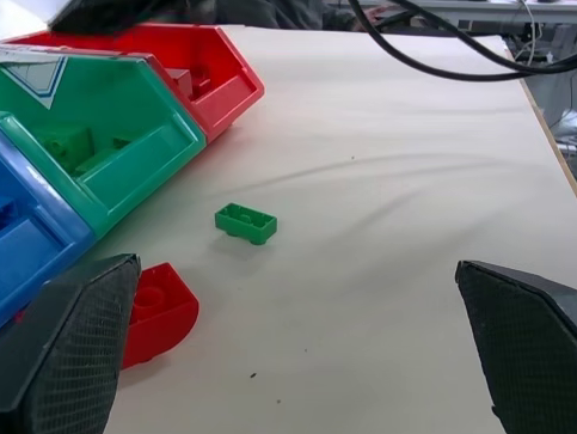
Okay, how far behind the spot at [306, 240] does the spot at [536, 120] sit? No need to be exact. Don't use digits.
=> one hundred sixty-five millimetres
Where along the depth axis is the spot at [135, 98], counting from the camera? No need to be exact. Don't use digits.
=> two hundred ninety-one millimetres
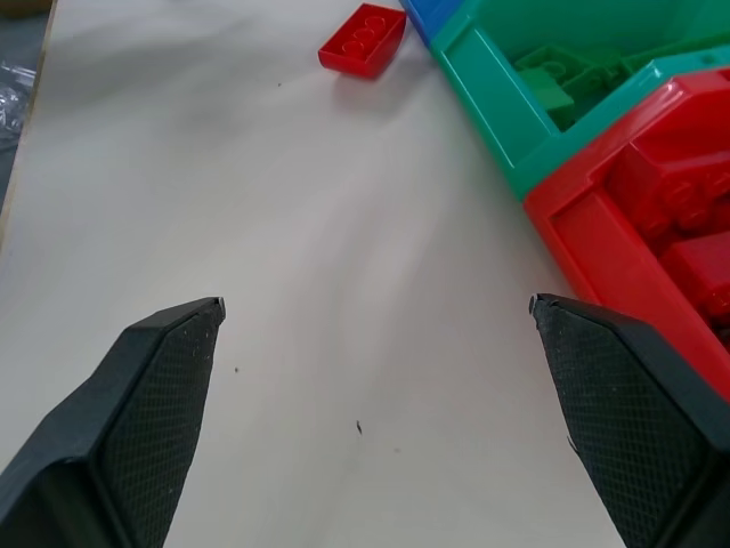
Where along the depth axis is the spot at [706, 311], counting from the camera? No need to be exact. Don't use digits.
=> one hundred forty-nine millimetres
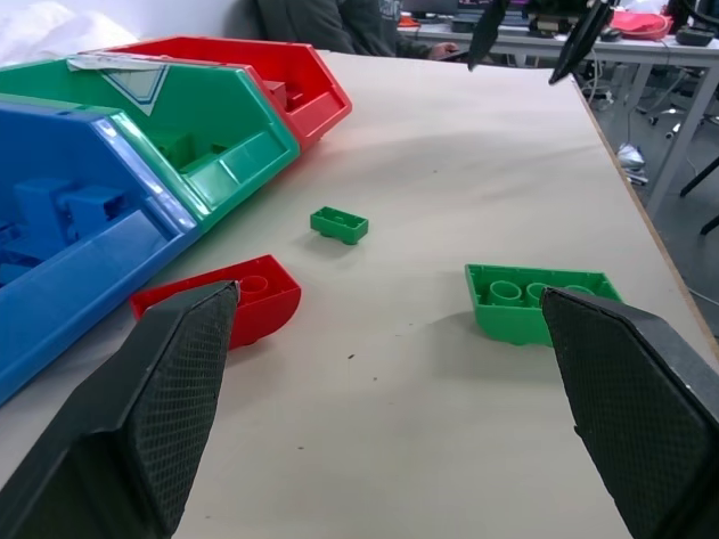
Where along the depth axis is the spot at [358, 340], counting from the camera? No need to be exact. Don't use digits.
=> one hundred ninety-five millimetres
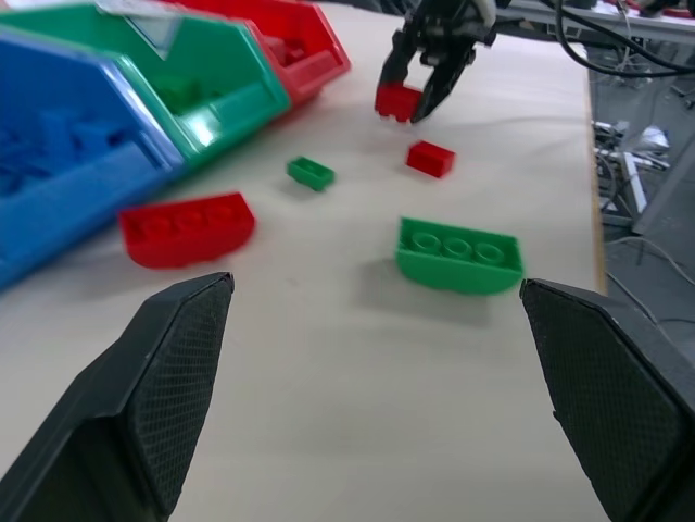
Where along the depth axis is the spot at [211, 223], counting from the camera? No need to be exact. Don't use digits.
=> two hundred sixteen millimetres
